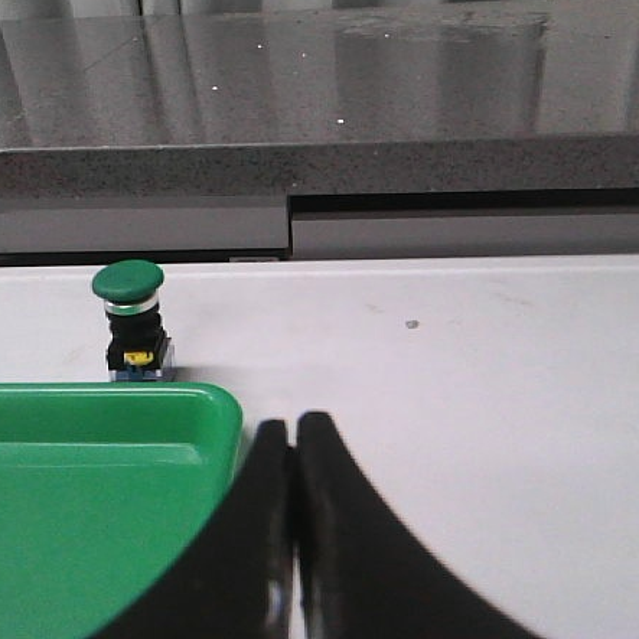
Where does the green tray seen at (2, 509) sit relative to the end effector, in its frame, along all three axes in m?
0.140 meters to the left, 0.152 meters down, 0.181 meters forward
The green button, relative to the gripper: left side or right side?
Left
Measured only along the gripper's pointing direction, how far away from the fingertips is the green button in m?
0.253 meters
